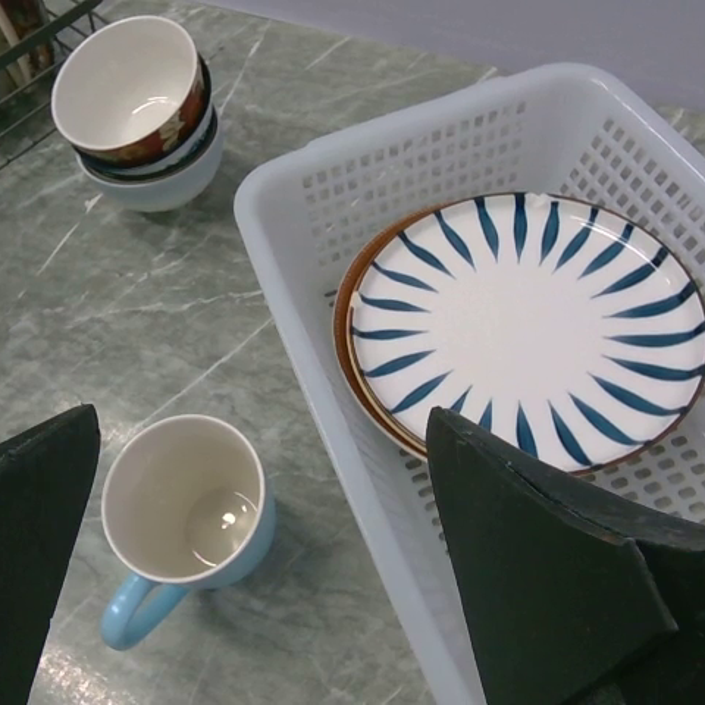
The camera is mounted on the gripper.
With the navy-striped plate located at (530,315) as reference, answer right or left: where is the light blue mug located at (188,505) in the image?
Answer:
left
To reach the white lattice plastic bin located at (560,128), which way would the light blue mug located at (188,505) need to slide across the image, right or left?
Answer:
right
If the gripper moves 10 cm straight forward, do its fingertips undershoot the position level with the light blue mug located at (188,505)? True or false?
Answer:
False
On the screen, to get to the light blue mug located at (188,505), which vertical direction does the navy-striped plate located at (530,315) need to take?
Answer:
down
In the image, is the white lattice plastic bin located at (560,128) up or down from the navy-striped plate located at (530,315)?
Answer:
up
